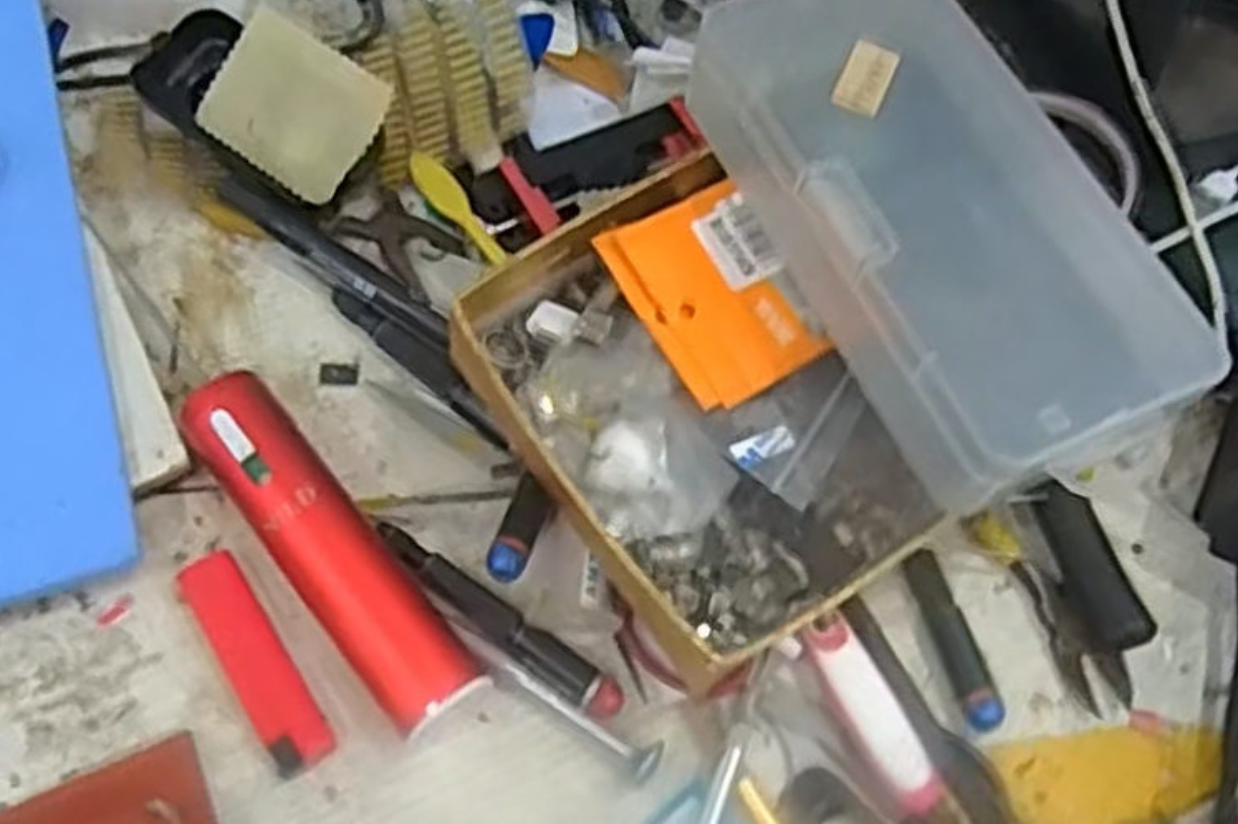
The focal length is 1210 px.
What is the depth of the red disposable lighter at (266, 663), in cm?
41.3
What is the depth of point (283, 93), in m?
0.503
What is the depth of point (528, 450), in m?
0.392
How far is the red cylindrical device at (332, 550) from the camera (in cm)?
42.2
